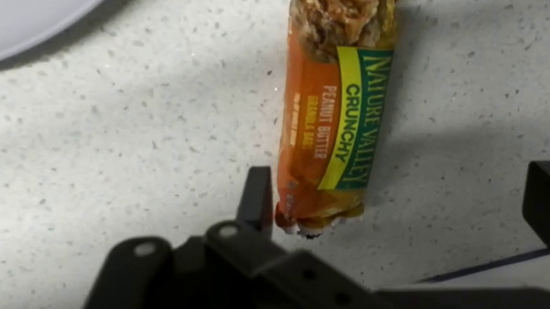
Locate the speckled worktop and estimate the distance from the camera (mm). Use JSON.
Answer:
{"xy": [119, 154], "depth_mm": 214}

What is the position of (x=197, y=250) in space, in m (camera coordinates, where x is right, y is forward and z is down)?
(-0.019, 0.118, 0.023)

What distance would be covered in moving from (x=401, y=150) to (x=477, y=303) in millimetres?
139

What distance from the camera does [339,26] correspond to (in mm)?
168

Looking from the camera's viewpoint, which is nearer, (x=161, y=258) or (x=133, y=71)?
(x=161, y=258)

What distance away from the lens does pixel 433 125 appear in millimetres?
218

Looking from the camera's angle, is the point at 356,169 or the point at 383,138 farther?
the point at 383,138

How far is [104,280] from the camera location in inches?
4.02

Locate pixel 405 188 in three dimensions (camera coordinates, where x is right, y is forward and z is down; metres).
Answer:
(0.066, 0.236, 0.017)

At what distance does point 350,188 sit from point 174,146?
0.080m

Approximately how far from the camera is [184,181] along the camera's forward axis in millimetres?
224

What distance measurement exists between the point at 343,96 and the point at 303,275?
10.0 cm

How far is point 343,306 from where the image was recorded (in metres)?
0.084

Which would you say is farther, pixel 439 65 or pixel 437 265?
pixel 437 265

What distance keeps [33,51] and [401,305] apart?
16.7cm

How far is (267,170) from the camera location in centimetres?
15.2

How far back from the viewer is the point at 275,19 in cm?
18.7

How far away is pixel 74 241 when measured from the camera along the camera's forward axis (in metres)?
0.236
